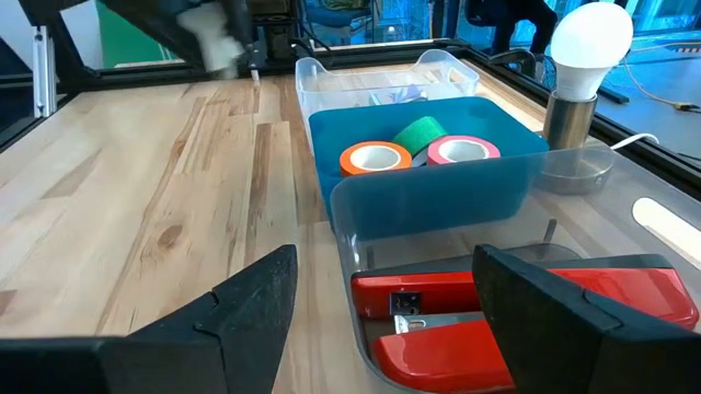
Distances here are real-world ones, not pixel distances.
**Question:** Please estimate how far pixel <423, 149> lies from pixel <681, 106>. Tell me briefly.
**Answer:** Straight line: 131.7 inches.

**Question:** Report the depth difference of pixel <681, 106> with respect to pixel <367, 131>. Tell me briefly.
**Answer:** 88.6 inches more distance.

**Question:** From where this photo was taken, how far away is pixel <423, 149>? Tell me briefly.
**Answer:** Maybe 12.6 inches.

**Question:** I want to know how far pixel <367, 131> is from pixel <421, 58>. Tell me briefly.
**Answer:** Estimated: 15.1 inches.

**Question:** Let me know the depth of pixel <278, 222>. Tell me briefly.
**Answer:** Roughly 12.5 inches from the viewpoint.

